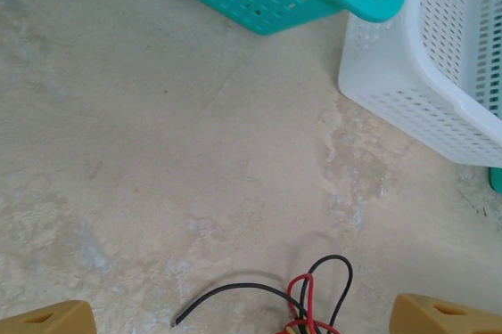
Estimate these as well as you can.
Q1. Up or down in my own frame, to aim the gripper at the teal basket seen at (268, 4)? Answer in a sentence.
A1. In gripper coordinates, the vertical direction toward the teal basket seen at (268, 4) is up.

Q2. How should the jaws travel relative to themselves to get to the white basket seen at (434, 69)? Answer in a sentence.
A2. The fingertips need to go 12.3 cm to the right, 4.2 cm up and 15.9 cm forward.

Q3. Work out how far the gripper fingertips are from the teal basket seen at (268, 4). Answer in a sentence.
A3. Distance is 20.9 cm.

